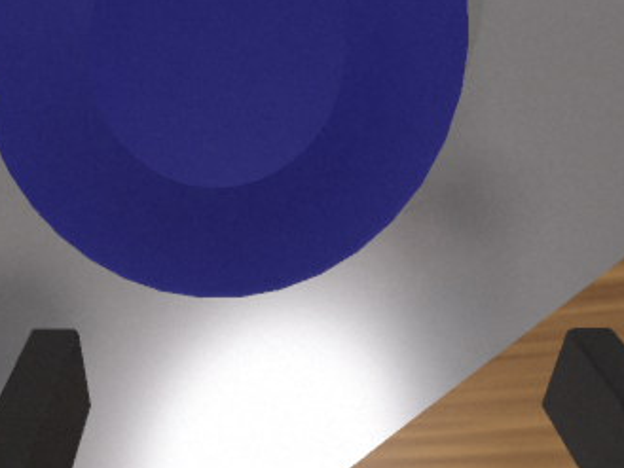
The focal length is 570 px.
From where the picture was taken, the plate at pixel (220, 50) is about 21.1 cm away.
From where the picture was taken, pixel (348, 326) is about 23.3 cm away.
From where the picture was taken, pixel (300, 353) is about 23.9 cm away.
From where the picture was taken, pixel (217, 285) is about 21.5 cm away.
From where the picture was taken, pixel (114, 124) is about 22.4 cm away.
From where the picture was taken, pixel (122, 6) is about 21.3 cm away.
